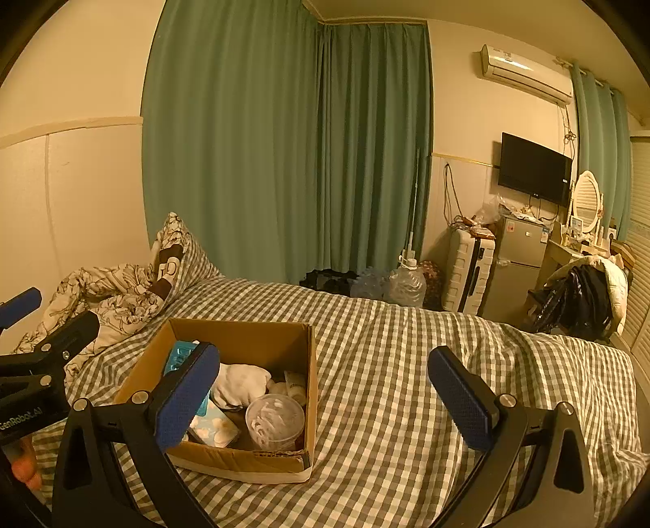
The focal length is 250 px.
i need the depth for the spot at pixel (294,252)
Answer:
1.887 m
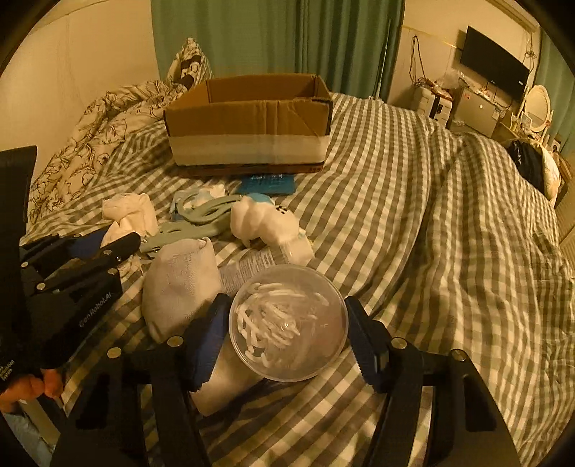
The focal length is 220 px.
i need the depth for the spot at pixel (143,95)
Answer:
0.418 m
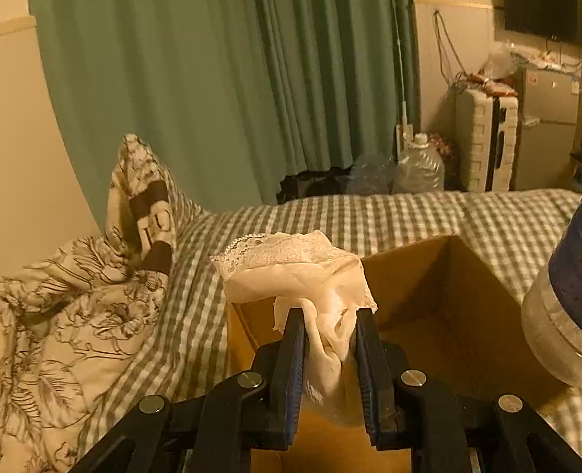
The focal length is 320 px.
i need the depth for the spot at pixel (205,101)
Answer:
1.113 m
